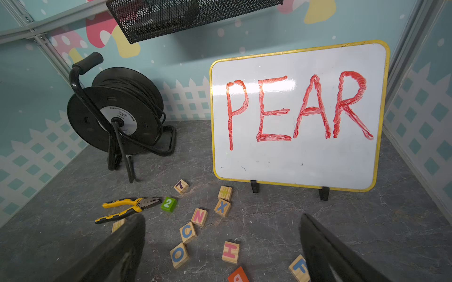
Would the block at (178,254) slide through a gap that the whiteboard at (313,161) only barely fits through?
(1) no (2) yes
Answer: (2)
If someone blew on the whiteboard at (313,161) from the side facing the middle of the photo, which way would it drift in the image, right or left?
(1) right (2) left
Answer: (1)
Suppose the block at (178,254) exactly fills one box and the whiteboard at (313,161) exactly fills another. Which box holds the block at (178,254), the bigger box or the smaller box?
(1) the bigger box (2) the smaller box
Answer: (2)
